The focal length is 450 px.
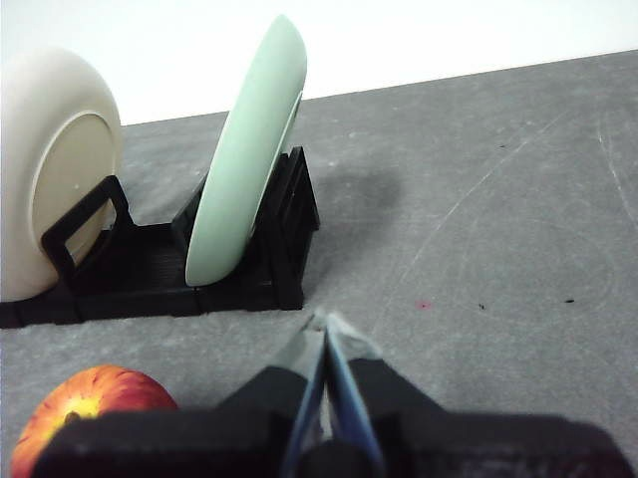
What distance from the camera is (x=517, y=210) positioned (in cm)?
37.1

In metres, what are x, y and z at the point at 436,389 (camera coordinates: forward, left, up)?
(0.247, -0.060, -0.084)

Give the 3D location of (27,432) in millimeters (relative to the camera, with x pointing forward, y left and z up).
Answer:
(199, 133, -87)

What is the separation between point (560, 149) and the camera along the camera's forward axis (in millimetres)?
442

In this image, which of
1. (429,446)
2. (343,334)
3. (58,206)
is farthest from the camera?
(58,206)

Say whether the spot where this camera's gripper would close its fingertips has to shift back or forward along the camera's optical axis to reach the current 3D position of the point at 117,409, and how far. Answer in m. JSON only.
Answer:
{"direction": "forward", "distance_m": 0.061}

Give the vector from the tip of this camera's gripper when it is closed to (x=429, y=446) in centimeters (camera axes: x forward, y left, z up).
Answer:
(-8.0, -1.2, 0.1)

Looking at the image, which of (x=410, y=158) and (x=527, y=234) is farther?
(x=410, y=158)

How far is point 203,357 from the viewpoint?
301mm

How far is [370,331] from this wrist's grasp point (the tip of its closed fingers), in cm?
16.5

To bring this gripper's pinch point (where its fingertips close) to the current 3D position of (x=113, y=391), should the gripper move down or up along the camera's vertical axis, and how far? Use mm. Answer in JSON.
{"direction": "down", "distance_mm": 43}

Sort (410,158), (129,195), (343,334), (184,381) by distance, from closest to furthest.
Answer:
(343,334) → (184,381) → (410,158) → (129,195)

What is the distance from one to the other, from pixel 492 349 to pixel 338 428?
0.18 meters

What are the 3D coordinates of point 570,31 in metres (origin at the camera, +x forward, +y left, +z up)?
(0.639, -0.345, 0.293)

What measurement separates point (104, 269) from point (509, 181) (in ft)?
1.21

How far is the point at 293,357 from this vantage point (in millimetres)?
100

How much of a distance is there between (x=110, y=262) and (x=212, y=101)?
45.2cm

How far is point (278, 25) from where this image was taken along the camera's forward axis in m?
0.26

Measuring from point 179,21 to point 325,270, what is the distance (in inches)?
21.76

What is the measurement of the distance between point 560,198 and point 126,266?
38.0cm

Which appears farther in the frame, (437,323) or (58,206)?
(58,206)

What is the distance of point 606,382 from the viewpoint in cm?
23.1

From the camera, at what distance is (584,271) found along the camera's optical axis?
0.984ft

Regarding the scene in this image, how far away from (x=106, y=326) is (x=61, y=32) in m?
0.62

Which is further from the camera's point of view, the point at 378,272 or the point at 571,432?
the point at 378,272

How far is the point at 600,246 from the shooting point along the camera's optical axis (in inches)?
12.46

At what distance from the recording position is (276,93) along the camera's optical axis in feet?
0.82
